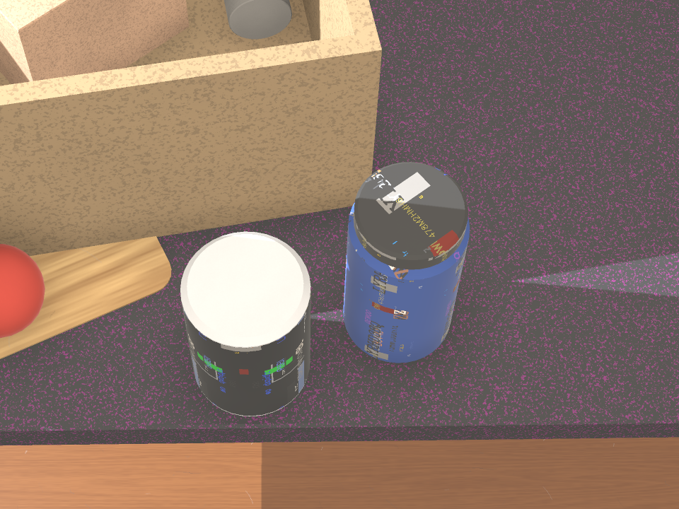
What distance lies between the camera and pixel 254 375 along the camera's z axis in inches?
30.73

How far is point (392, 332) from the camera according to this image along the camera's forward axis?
2.675 feet

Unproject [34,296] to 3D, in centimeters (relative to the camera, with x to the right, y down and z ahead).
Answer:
(-18.9, 2.6, 83.3)

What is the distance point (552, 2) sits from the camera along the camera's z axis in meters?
1.005

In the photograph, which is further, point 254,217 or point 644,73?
point 644,73

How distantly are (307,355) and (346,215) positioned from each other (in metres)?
0.131

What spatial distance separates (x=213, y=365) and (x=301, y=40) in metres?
0.300

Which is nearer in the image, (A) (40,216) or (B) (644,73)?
(A) (40,216)

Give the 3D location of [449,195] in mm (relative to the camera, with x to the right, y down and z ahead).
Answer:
(62, -33, 758)

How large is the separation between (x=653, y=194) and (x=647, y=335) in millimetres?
109

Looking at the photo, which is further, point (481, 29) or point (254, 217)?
point (481, 29)

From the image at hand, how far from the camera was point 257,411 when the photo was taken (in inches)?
32.67

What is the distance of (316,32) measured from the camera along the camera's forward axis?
94.5 centimetres

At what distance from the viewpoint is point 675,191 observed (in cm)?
92.7

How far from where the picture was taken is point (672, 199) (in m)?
0.924

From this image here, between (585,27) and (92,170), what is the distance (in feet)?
1.296

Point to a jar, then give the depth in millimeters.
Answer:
(404, 261), 742 millimeters

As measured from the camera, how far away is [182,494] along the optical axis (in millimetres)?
1773
